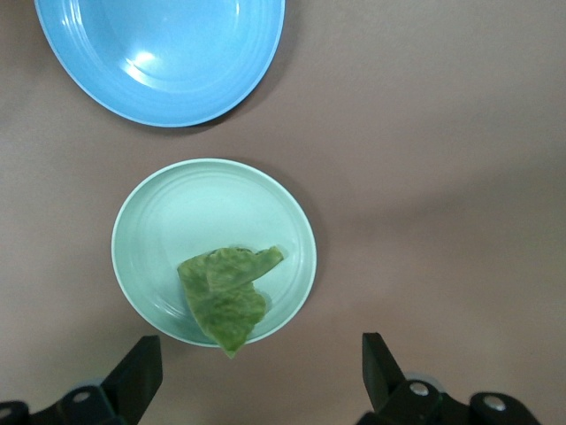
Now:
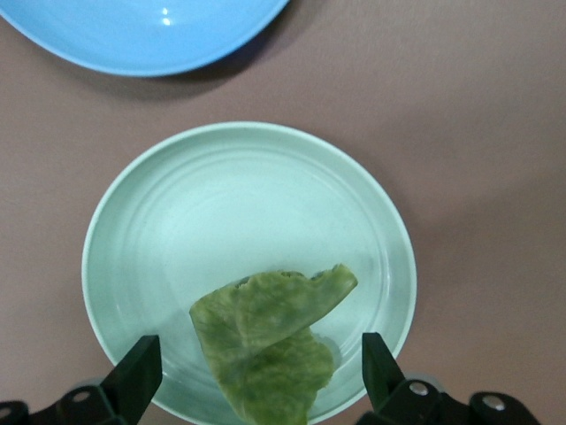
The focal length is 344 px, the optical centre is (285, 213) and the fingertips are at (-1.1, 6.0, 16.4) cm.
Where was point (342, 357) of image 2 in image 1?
[272, 304]
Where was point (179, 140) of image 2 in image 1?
[178, 166]
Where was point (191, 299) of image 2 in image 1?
[178, 261]
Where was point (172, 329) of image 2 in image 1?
[164, 279]
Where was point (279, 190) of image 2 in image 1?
[239, 198]
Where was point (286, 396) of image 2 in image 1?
[235, 324]
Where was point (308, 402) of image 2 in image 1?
[248, 330]
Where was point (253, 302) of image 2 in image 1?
[218, 265]
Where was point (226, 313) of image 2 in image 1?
[201, 271]
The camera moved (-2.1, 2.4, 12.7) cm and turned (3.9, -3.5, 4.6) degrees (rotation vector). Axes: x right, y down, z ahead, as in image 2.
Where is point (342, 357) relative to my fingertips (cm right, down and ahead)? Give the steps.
Match in image 1: (272, 304)
Lens distortion: small
Without the rotation = (272, 304) rotated by (-3.9, 3.5, -4.6) degrees = (301, 329)
Parallax in x = 301 - 342 = -41 px
Pixels from centre = 301 - 285 = 16 px
Depth = (focal length * move right - pixels from centre * move ahead) / parallax = (344 * (-2.1) - 16 * 12.7) / (-41) = (-722.4 - 203.2) / (-41) = -925.6 / (-41) = 22.6 cm
Right of the camera = (x - centre x) * depth / focal length = (342 - 285) * 22.6 / 344 = 3.7 cm
Down from the camera = (y - centre y) * depth / focal length = (357 - 213) * 22.6 / 344 = 9.5 cm
Offset = (right, down, depth) - fingertips = (3.7, 9.5, 22.6) - (-1.1, 6.0, 16.4) = (4.8, 3.5, 6.2) cm
Between the fingers? no
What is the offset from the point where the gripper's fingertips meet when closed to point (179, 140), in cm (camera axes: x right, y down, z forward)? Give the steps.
Match in image 1: (178, 166)
Lens distortion: small
Without the rotation = (178, 166) rotated by (-3.9, 3.5, -4.6) degrees = (199, 198)
Parallax in y = 198 - 140 = 58 px
Pixels from centre = 198 - 213 = -15 px
Depth = (focal length * move down - pixels from centre * move ahead) / parallax = (344 * 2.4 - (-15) * 12.7) / 58 = (825.6 - (-190.5)) / 58 = 1016.1 / 58 = 17.5 cm
Right of the camera = (x - centre x) * depth / focal length = (179 - 285) * 17.5 / 344 = -5.4 cm
Down from the camera = (y - centre y) * depth / focal length = (140 - 213) * 17.5 / 344 = -3.7 cm
Offset = (right, down, depth) - fingertips = (-5.4, -3.7, 17.5) - (-1.1, 6.0, 16.4) = (-4.3, -9.7, 1.1) cm
Between the fingers? no
